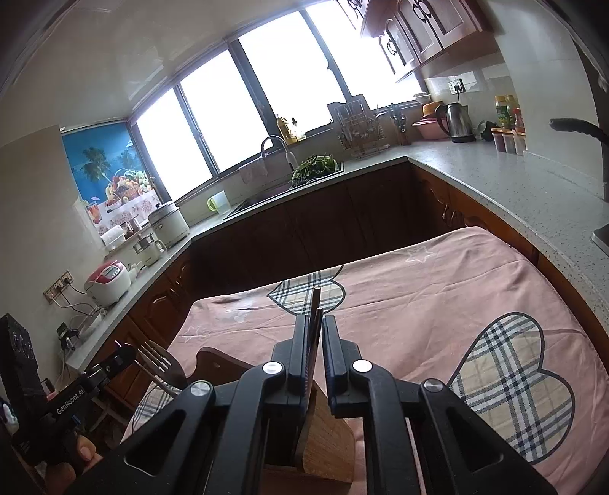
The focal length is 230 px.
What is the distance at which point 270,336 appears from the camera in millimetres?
422

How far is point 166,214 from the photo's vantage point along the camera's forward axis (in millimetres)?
1475

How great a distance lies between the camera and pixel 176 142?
1839 millimetres

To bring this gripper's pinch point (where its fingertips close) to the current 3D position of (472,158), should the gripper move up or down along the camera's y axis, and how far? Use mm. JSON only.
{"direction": "up", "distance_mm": 430}

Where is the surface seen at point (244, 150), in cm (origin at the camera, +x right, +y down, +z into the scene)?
(-57.7, -98.1, 186.1)

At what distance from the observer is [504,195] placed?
0.390 metres

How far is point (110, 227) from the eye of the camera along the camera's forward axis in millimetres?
1408

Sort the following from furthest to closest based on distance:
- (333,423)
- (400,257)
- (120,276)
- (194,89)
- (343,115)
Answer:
(194,89), (343,115), (120,276), (400,257), (333,423)

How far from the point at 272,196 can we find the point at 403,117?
1.012m

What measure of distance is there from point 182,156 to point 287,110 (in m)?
1.137

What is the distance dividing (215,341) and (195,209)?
186.1 cm

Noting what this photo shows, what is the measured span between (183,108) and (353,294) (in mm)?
2322

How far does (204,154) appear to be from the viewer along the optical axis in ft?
6.144

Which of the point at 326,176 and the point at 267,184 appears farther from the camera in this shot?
the point at 267,184

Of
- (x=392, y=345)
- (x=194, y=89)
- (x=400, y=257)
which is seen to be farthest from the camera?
(x=194, y=89)

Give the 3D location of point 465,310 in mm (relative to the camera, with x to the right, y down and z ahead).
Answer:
(232, 73, 289)

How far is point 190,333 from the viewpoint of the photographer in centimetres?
53.3

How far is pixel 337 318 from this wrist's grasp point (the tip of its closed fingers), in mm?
278

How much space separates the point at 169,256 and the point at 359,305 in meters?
1.334

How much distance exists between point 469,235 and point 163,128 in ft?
8.596

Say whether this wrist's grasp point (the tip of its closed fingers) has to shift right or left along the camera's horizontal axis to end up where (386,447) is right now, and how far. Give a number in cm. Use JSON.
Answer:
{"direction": "right", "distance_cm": 1.7}

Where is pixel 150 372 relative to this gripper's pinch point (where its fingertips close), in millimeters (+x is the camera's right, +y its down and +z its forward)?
(-161, 75, 46)

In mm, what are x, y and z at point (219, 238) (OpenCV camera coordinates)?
(-580, -149, 1436)

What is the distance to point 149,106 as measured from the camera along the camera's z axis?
5.144 feet

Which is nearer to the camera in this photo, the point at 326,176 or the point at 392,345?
the point at 392,345

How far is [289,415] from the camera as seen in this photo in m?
0.064
